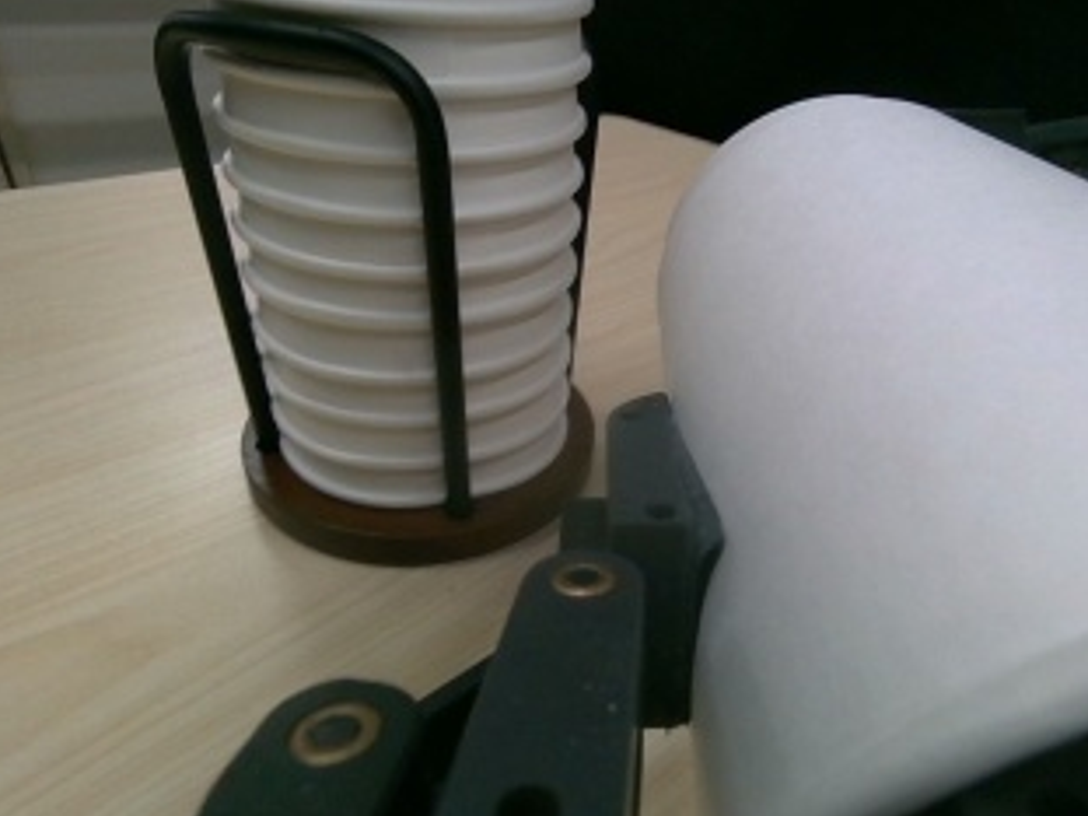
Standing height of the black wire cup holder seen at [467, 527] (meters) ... 0.127
